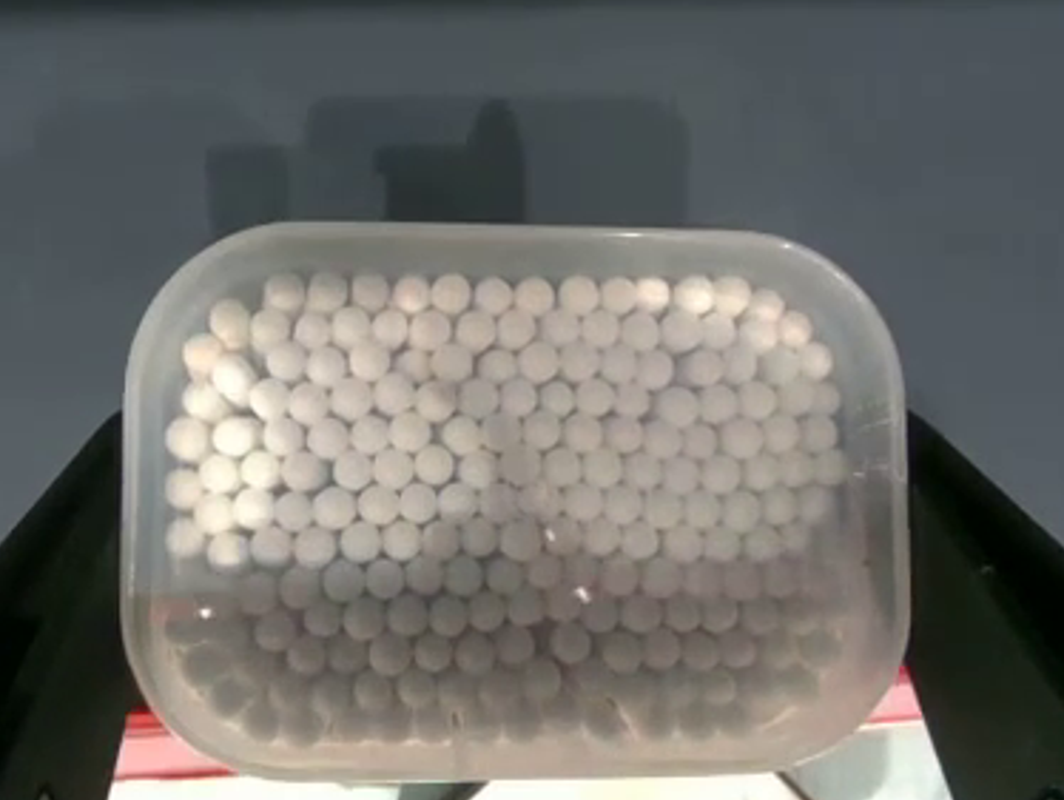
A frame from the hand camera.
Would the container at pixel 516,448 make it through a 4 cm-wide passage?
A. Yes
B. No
B. No
